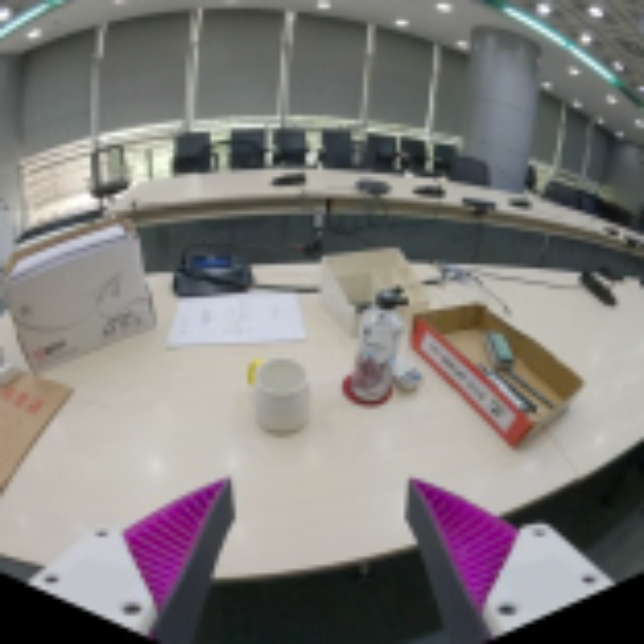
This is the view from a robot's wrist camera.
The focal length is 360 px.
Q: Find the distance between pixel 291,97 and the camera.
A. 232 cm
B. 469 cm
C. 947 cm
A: B. 469 cm
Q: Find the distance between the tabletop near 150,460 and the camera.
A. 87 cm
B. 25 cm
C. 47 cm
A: C. 47 cm
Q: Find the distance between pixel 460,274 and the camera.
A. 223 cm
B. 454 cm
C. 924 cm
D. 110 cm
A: D. 110 cm
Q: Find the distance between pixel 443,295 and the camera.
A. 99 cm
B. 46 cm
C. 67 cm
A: A. 99 cm
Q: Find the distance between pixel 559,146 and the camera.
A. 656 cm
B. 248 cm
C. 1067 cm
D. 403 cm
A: A. 656 cm
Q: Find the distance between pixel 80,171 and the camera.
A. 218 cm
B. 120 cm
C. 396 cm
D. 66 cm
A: C. 396 cm
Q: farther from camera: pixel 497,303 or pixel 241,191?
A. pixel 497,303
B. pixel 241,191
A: B. pixel 241,191
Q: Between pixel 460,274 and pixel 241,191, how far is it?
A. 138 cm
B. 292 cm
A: A. 138 cm
